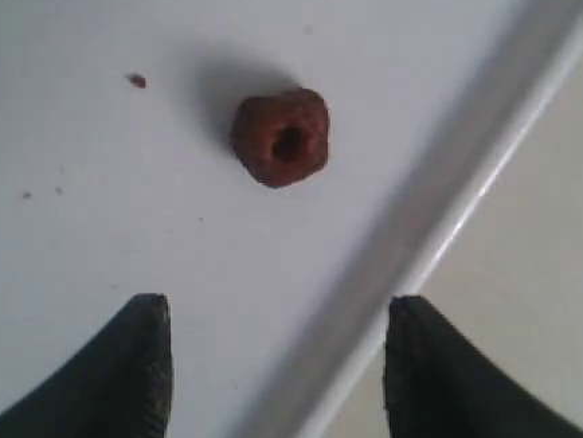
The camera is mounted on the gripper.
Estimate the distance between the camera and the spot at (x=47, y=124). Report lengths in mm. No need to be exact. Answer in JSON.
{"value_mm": 202}

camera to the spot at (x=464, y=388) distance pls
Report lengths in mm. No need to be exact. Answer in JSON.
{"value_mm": 88}

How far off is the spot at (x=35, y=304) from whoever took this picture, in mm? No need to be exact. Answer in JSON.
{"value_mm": 211}

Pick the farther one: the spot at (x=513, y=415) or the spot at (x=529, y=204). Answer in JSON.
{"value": "spot at (x=529, y=204)"}

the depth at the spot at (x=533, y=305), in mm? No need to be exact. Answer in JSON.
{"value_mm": 210}

